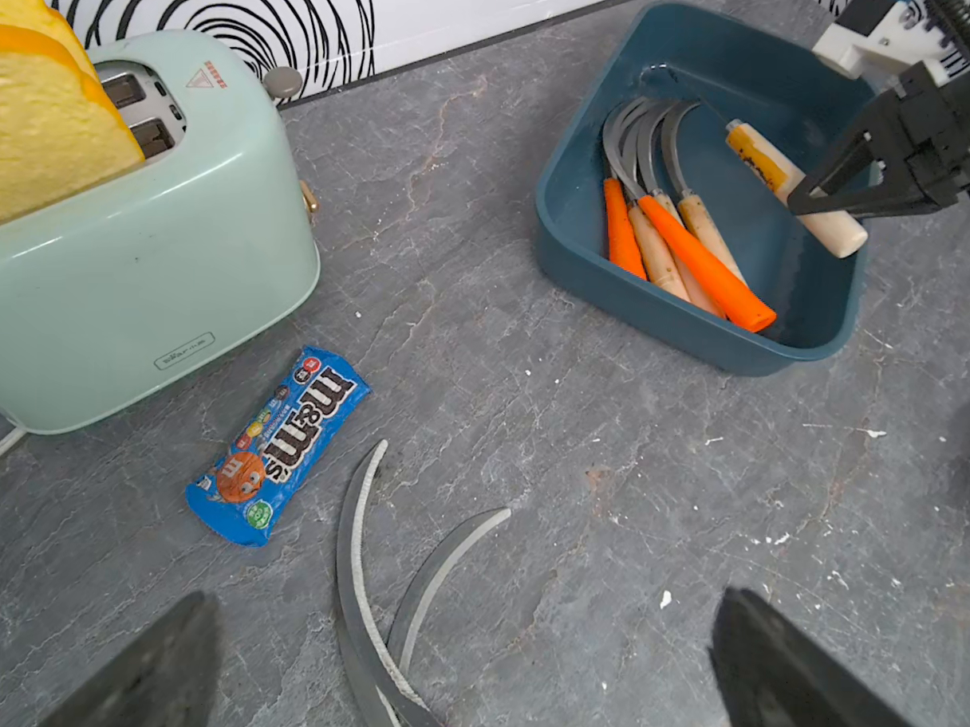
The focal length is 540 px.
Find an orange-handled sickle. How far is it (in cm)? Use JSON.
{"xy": [723, 287], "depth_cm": 41.3}
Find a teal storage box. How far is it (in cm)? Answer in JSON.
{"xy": [691, 54], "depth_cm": 58.2}
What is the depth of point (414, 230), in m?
0.476
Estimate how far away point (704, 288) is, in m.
0.428
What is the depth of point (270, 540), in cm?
34.7
